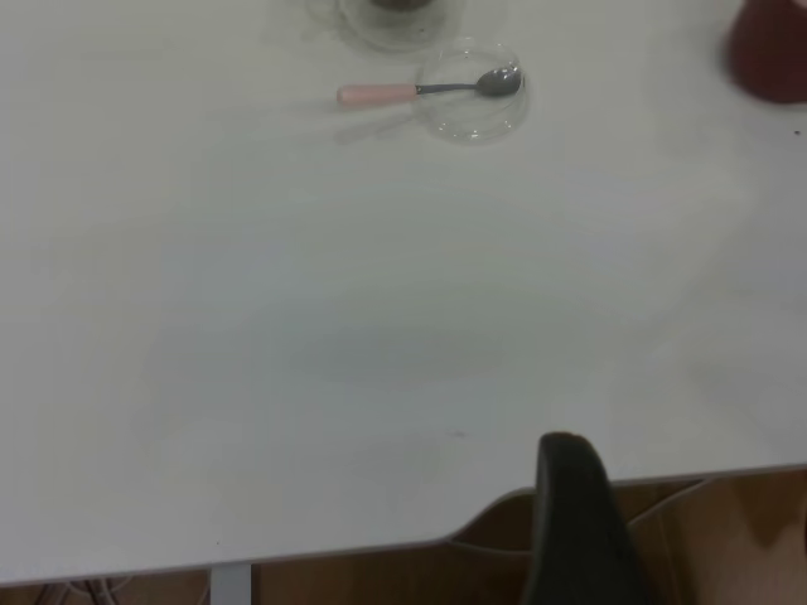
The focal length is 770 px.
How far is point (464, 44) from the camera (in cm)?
60.1
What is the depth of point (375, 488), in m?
0.463
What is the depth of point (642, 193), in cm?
54.8
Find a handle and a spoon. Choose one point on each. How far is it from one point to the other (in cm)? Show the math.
Handle: at (351, 95), depth ≈ 57.7 cm
Spoon: at (502, 81), depth ≈ 58.4 cm
Gap in the image plane ≈ 11.4 cm
Depth gap = 58.4 − 57.7 = 0.7 cm
Total distance = √(gap in the image plane² + depth gap²) = √(11.4² + 0.7²) = 11.4 cm
